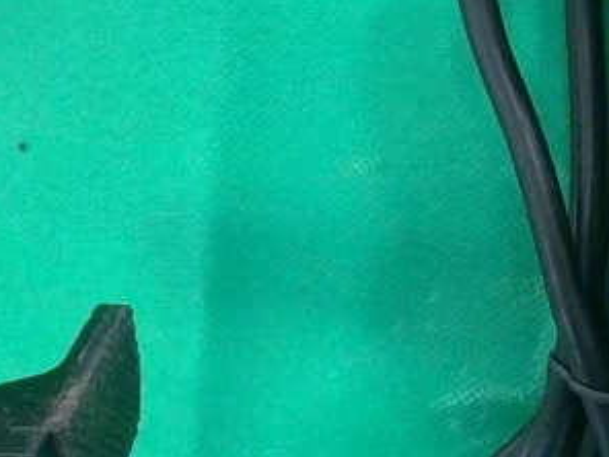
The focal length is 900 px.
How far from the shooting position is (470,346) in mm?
203

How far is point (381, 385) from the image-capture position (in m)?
0.208

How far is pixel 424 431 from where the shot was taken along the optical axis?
0.210m

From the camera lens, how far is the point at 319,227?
0.653 feet

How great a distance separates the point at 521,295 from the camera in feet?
0.650

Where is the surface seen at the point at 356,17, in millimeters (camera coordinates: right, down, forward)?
(11, -43, 185)

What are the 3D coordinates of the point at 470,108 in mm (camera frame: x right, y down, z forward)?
(35, -25, 187)

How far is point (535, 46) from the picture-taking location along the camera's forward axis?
0.598ft

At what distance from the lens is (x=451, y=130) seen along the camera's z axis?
19.0 cm

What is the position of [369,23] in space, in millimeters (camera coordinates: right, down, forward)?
(14, -42, 185)

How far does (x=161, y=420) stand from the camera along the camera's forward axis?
220 millimetres

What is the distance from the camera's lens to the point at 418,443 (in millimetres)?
211

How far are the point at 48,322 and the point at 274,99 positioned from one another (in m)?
0.078

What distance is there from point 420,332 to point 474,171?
0.039 meters
